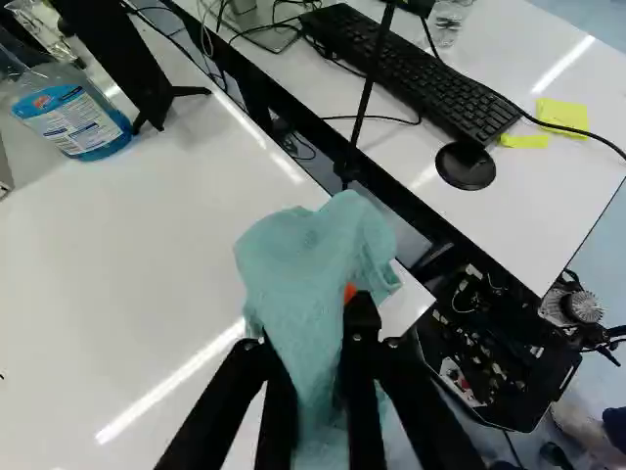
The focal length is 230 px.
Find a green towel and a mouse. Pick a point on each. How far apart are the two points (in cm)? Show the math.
Green towel: at (298, 257), depth ≈ 14.4 cm
Mouse: at (464, 164), depth ≈ 35.5 cm
Difference in the image plane ≈ 26.6 cm
Depth difference = 35.5 − 14.4 = 21.1 cm
Total distance = √(difference in the image plane² + depth difference²) = √(26.6² + 21.1²) = 34.0 cm
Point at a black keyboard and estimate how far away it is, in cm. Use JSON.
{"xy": [457, 103], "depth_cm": 36.9}
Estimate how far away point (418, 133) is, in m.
0.380
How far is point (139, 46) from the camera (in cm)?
28.7
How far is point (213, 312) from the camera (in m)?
0.299
